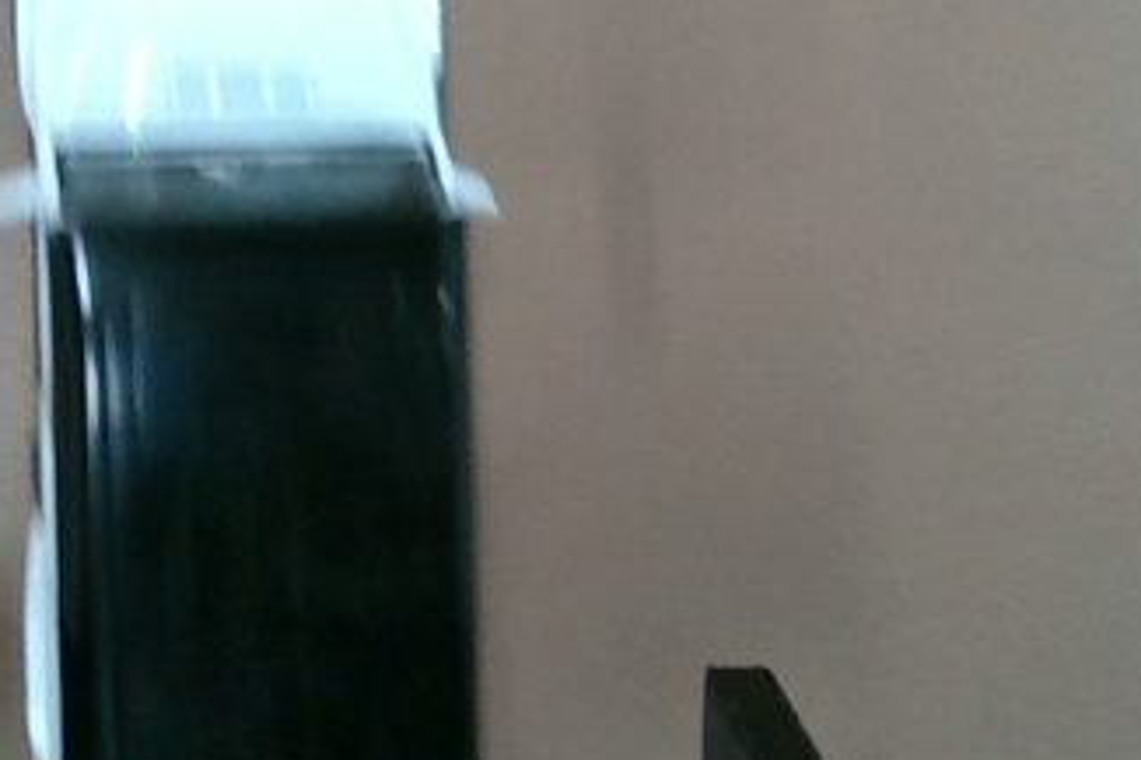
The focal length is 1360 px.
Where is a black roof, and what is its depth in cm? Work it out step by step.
Position in the image: (257, 520)
Edges: (56, 538), (472, 524)
Span in pixels = √((472 − 56)² + (538 − 524)²) = 416 px
Real span ≈ 3.8 cm
Depth = focal length × real span ÷ span in pixels = 1360 × 3.8 ÷ 416 = 12.4 cm
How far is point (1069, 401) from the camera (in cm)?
19.7
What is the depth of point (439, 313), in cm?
12.9
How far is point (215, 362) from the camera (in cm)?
12.4
